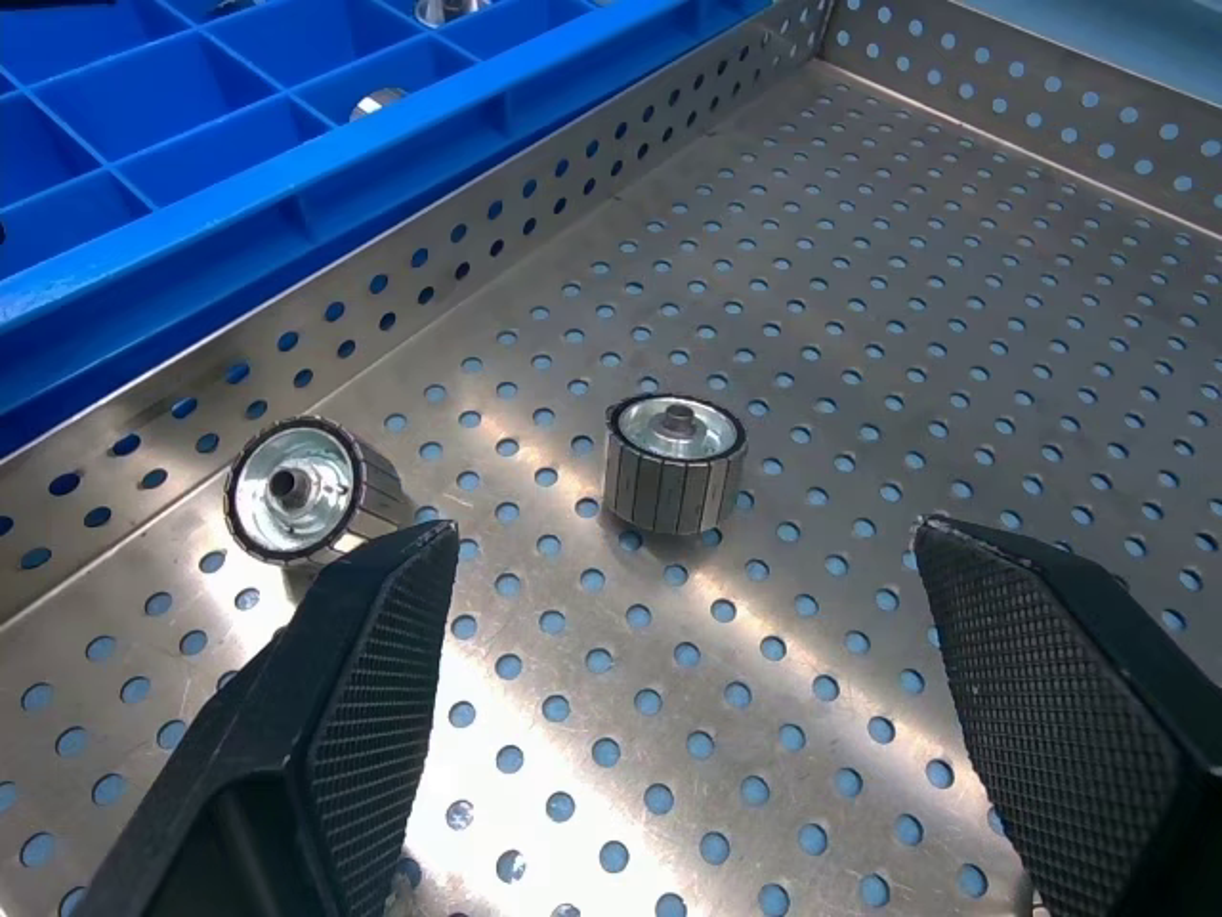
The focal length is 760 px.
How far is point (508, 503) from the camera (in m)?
0.215
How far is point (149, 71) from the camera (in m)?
0.251
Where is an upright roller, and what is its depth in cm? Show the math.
Location: (673, 461)
Opposite edges: (667, 535), (679, 396)
Size in pixels = sqrt((679 - 667)^2 + (535 - 396)^2) = 140 px
Actual size ≈ 3.8 cm
Distance = focal length * actual size / size in pixels = 760 * 3.8 / 140 = 20.6 cm
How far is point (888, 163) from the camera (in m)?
0.327
